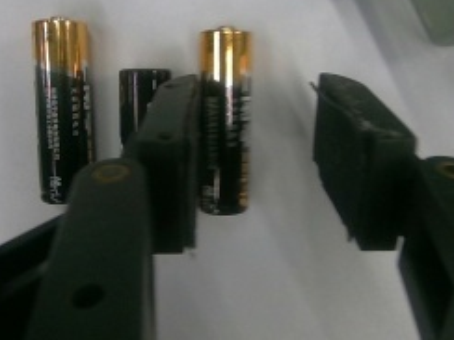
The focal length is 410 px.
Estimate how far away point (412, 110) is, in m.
0.116
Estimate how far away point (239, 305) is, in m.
0.123
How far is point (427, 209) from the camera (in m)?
0.067
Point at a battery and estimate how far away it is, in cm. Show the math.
Pixel: (60, 34)
Opposite edges: (36, 111), (91, 108)
Span in the image = √((91 − 36)² + (111 − 108)²) = 55 px
Actual span ≈ 1.4 cm
Distance from the camera = focal length × actual span ÷ span in the image = 410 × 1.4 ÷ 55 = 10.4 cm
